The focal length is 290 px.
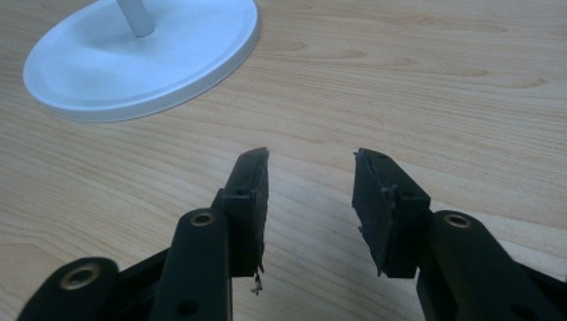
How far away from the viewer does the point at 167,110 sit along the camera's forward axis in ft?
0.70

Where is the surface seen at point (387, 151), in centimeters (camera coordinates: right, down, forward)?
(6.1, -0.5, 17.0)

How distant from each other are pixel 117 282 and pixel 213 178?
0.381ft

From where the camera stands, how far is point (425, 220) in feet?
0.24

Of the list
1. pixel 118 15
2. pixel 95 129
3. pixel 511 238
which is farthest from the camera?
pixel 118 15

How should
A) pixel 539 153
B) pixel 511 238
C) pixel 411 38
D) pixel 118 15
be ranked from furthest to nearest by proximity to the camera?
1. pixel 118 15
2. pixel 411 38
3. pixel 539 153
4. pixel 511 238

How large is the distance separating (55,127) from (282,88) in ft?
0.56

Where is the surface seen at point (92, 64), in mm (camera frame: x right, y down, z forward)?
(-160, -80, 242)

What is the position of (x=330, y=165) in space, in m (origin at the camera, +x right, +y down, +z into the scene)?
(0.028, 0.003, 0.168)

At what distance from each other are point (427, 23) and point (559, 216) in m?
0.18

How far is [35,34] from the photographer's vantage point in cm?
31.0

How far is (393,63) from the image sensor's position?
216 millimetres

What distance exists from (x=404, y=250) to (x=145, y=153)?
6.63 inches

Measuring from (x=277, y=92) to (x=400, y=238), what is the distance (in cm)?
15.5

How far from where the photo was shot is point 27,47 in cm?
29.5

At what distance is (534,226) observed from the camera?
0.14 meters

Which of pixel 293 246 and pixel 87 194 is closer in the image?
pixel 293 246

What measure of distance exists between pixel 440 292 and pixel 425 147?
0.402 feet

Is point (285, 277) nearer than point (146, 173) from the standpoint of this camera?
Yes

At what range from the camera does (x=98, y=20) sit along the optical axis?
0.948 ft

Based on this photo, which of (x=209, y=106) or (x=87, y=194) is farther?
(x=209, y=106)

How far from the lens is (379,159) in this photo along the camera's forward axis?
0.09 meters

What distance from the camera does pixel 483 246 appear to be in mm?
61
